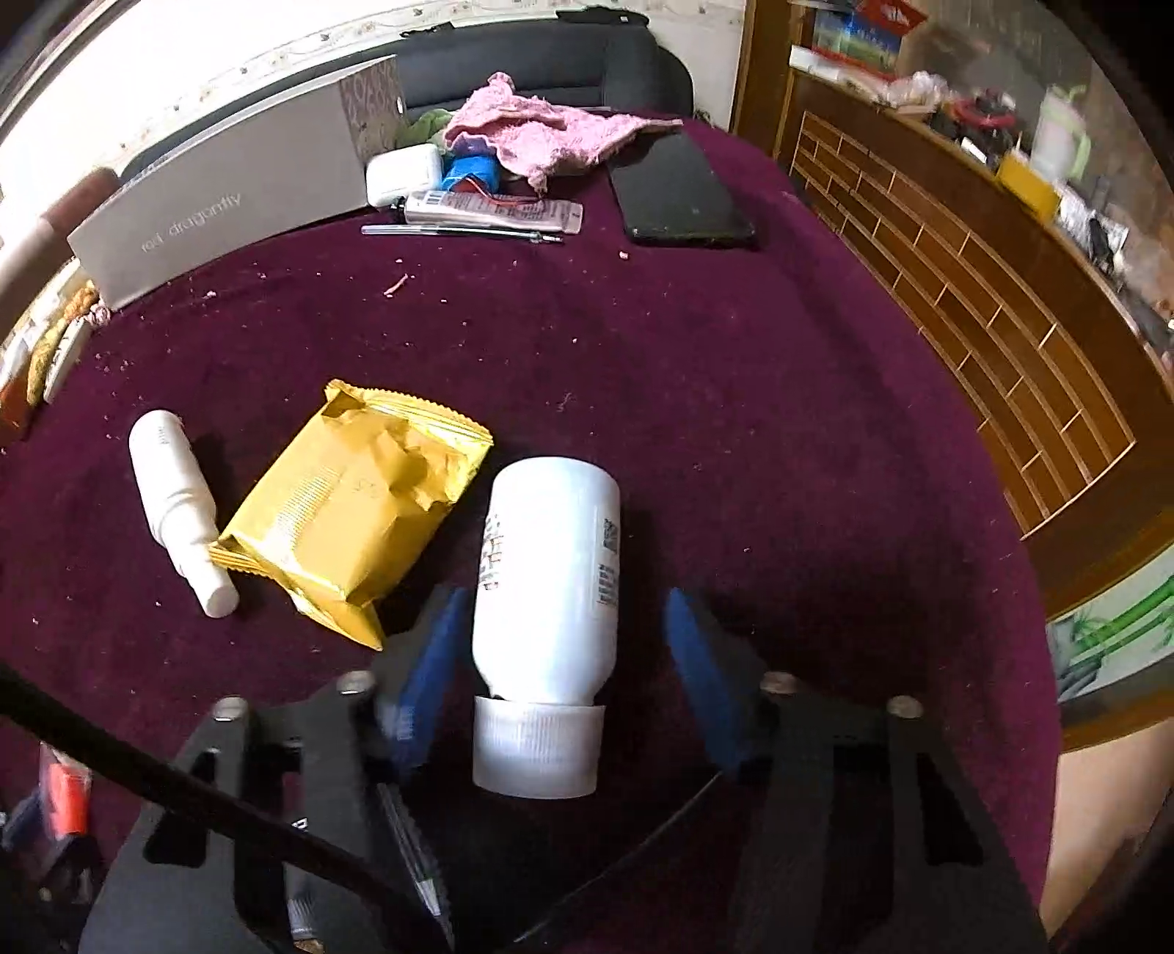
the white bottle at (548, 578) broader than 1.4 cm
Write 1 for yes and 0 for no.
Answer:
1
